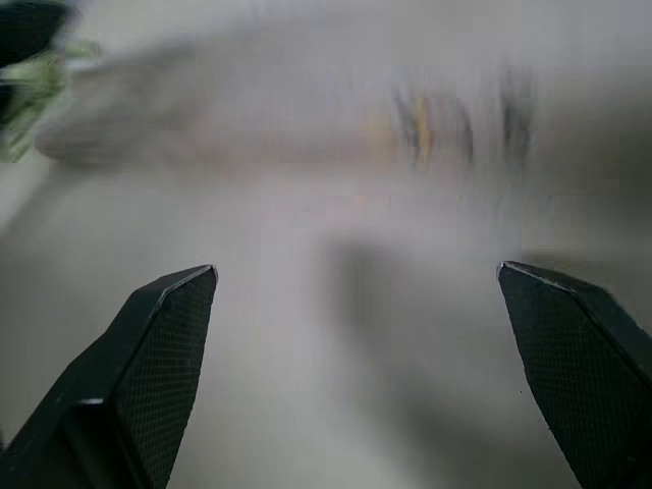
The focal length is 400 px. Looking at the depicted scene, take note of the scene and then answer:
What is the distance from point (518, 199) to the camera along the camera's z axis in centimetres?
11.9

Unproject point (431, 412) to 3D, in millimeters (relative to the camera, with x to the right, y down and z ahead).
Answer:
(29, 44, 105)

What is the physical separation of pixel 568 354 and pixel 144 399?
2.90 inches

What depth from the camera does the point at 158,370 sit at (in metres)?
0.067

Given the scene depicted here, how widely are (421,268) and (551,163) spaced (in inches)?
1.93

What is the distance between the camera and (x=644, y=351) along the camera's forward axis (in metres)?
0.060

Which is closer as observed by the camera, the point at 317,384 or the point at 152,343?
the point at 152,343

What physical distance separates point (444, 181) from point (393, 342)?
0.183ft

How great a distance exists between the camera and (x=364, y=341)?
0.411 feet

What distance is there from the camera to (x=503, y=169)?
0.125 m

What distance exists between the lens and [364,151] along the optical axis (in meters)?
0.157

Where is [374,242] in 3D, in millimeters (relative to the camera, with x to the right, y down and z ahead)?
(18, 0, 139)

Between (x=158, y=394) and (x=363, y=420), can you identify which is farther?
(x=363, y=420)

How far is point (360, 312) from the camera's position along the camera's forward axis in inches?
5.12

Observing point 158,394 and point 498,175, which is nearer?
point 158,394

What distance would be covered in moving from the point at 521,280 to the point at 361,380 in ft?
0.182

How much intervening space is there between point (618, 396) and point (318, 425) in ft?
0.268

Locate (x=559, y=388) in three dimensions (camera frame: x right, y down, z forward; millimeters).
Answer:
(45, 27, 75)

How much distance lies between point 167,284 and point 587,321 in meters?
0.076

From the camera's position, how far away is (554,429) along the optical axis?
0.251 ft

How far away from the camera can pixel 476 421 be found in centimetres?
9.7
